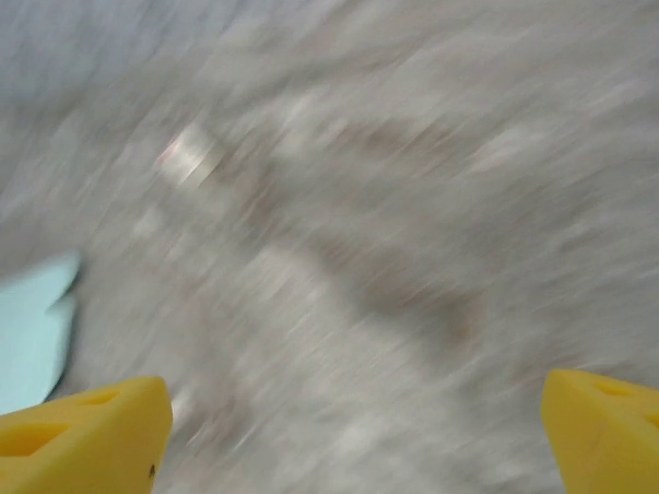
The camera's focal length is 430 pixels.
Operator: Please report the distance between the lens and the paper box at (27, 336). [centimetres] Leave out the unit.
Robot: 38.2
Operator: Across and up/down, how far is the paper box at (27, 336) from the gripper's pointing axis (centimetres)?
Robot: left: 29.3 and down: 17.6
